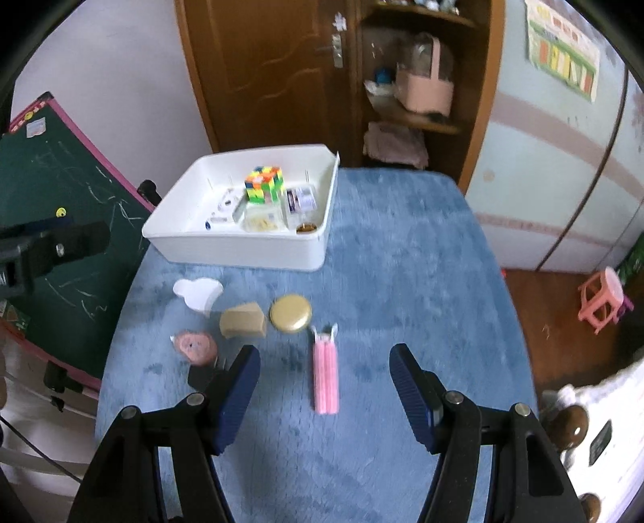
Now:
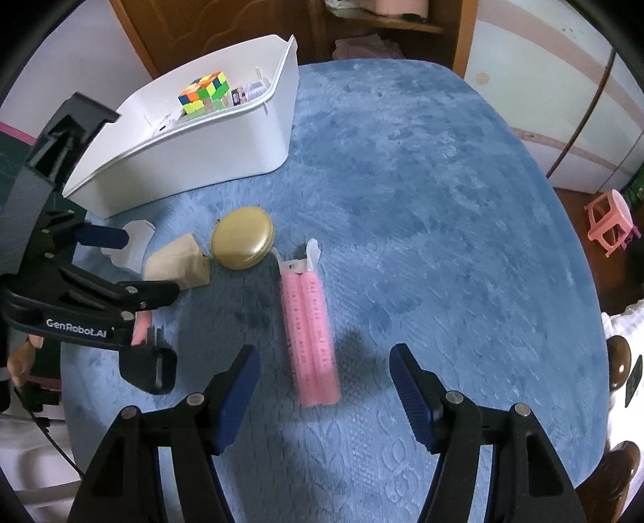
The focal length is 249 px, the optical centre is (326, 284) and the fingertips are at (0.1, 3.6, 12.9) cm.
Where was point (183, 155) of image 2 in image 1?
[257, 249]
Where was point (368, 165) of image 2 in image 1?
[374, 278]
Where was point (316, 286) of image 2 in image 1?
[334, 351]
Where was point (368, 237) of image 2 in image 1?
[366, 326]
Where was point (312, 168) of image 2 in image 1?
[338, 273]
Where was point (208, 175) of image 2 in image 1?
[269, 263]
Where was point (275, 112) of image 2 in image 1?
[323, 238]
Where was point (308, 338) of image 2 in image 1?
[326, 381]
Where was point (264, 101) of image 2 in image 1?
[319, 235]
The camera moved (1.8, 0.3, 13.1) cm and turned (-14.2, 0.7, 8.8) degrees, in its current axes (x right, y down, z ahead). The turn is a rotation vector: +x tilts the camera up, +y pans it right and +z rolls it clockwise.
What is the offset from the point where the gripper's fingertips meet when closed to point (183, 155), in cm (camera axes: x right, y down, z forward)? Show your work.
In image 1: (257, 249)
Lens distortion: too large to triangulate
Estimated depth: about 17.0 cm
Right of the camera: about -12.5 cm
Down from the camera: about -11.3 cm
From the fingertips = (right, down, depth) - fingertips = (-12.5, -11.3, 17.0) - (0.1, 3.6, 12.9) = (-12.6, -14.9, 4.1) cm
Between the fingers? no
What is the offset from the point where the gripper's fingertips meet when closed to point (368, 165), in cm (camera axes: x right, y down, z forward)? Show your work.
In image 1: (374, 278)
Lens distortion: too large to triangulate
Estimated depth: about 20.4 cm
Right of the camera: about 3.7 cm
Down from the camera: about -10.7 cm
From the fingertips = (right, down, depth) - fingertips = (3.7, -10.7, 20.4) - (0.1, 3.6, 12.9) = (3.6, -14.3, 7.5) cm
Between the fingers? no
